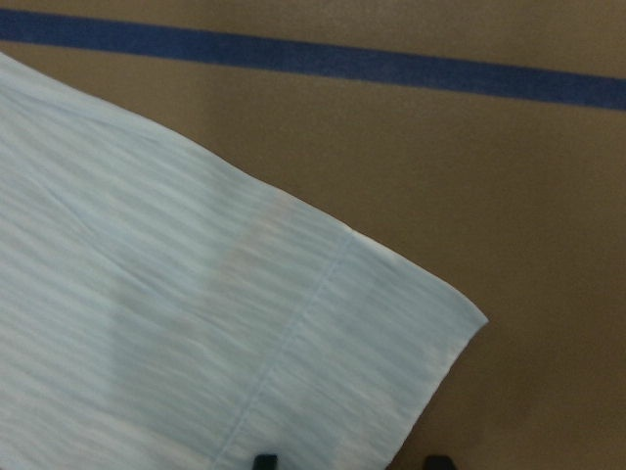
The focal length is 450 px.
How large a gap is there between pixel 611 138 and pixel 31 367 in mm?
200

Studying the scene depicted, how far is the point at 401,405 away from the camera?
14.6 cm

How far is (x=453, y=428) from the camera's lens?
0.148m

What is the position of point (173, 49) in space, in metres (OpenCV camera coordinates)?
(-0.044, -0.058, 0.142)

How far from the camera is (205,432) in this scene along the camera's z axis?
0.478ft

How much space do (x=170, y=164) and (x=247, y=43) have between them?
0.149 feet

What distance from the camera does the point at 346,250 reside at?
0.472 ft

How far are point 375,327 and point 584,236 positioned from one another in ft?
0.242

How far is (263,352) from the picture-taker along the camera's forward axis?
14.5 centimetres

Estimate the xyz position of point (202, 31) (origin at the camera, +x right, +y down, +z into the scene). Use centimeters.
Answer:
(-3.5, -6.3, 14.2)

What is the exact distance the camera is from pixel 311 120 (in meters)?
0.144

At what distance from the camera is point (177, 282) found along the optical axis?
0.473 ft

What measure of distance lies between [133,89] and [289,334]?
9.2 centimetres

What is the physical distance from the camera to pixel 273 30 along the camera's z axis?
0.143 metres

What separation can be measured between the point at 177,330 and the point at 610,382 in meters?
0.142

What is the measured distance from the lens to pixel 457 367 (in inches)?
5.78

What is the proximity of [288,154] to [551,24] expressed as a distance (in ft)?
0.306

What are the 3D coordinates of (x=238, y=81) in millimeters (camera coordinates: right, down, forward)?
(-24, -48, 143)
